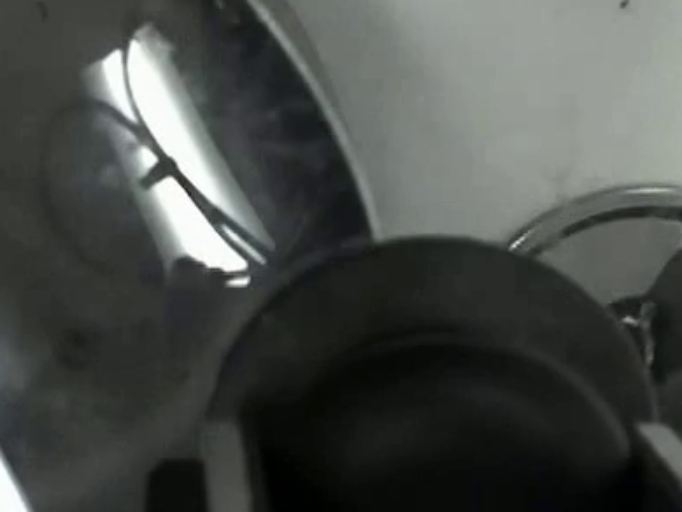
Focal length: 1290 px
How far back from the lens is the point at 397,300 (centimetres)? Return JSON. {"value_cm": 16.4}
How far back from the lens is the point at 440,64 (centimetres)? Return JSON. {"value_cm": 35.2}
How far back from the lens is the point at 642,402 (centimetres)? Return JSON. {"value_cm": 16.9}
How far back from the lens is the point at 632,223 (centimetres)? Return JSON. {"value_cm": 36.1}
